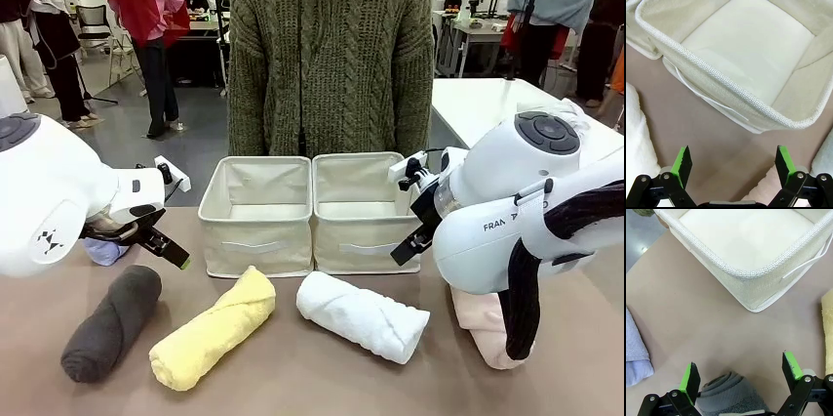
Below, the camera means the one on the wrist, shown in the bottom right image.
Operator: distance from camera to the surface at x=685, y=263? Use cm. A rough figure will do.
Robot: 28
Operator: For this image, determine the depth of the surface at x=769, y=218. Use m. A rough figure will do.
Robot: 0.26
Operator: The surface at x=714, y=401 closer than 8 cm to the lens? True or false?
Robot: False
